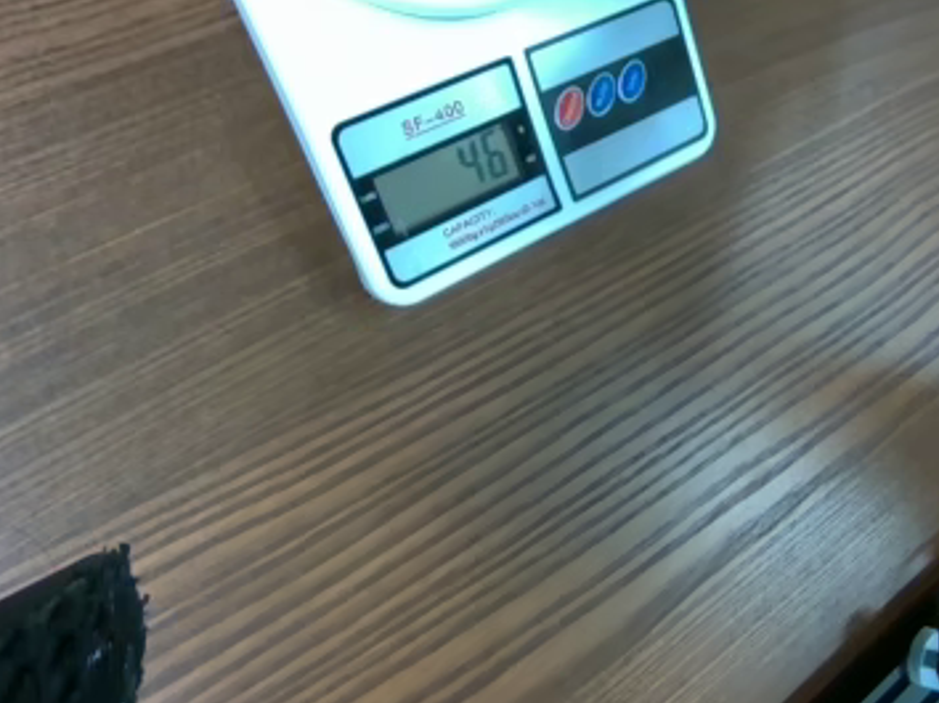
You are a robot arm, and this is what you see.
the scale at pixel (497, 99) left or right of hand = left
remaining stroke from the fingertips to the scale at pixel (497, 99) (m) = 0.21
